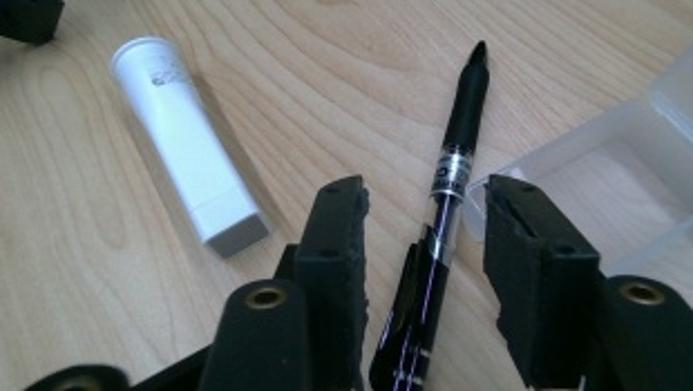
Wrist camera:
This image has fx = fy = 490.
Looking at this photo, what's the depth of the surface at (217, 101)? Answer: The scene depth at the surface at (217, 101) is 20.0 centimetres.
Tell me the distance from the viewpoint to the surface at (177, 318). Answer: The surface at (177, 318) lies at roughly 16.0 centimetres from the camera.
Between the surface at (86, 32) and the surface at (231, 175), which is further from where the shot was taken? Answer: Given the surface at (231, 175) and the surface at (86, 32), the farther one from the lens is the surface at (86, 32).
